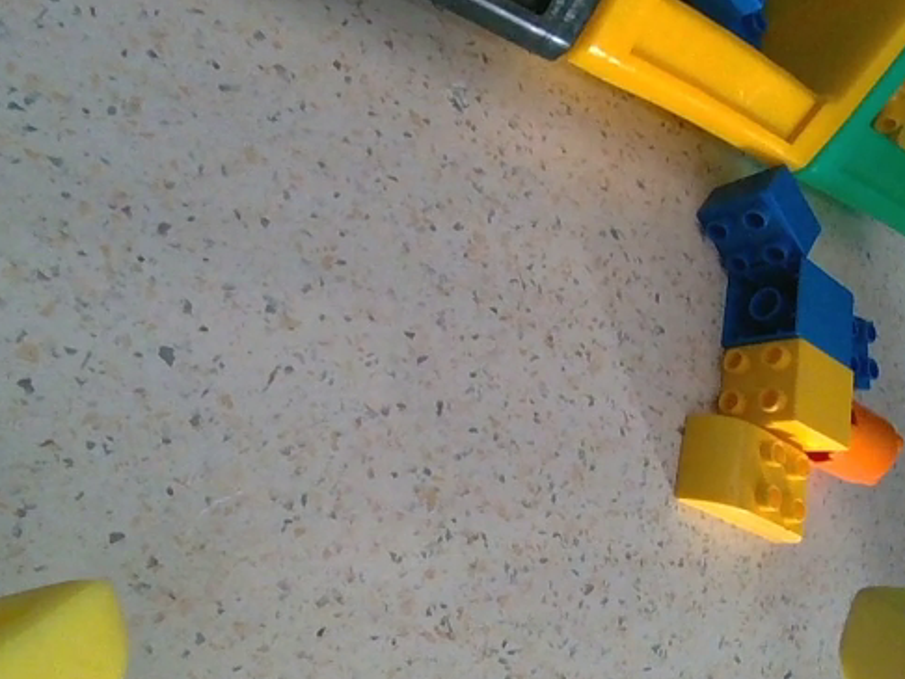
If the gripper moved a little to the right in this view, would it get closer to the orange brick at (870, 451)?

yes

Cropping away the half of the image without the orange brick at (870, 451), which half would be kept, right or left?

right

